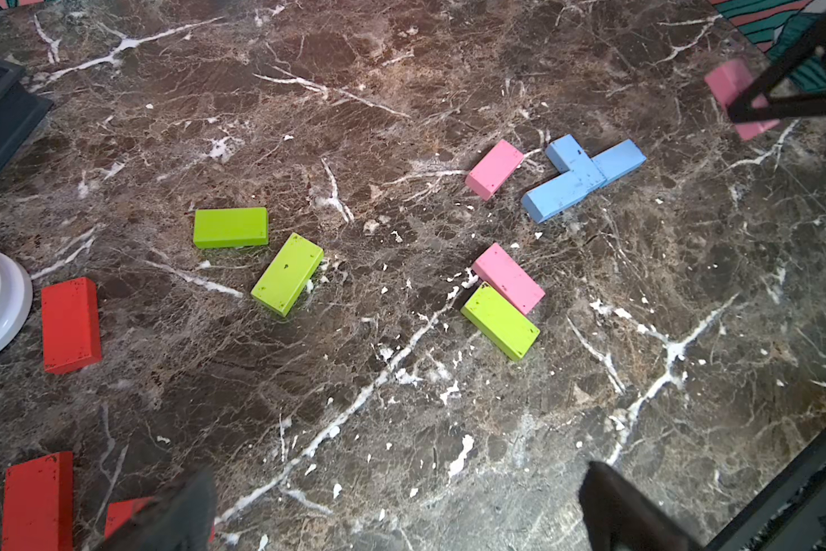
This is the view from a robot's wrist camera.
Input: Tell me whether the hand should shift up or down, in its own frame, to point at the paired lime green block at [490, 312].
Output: down
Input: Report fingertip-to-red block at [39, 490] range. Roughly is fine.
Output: 28 centimeters
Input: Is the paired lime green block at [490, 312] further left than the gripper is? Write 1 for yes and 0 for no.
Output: 0
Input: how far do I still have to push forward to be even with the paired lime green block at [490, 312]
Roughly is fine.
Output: 20 centimeters
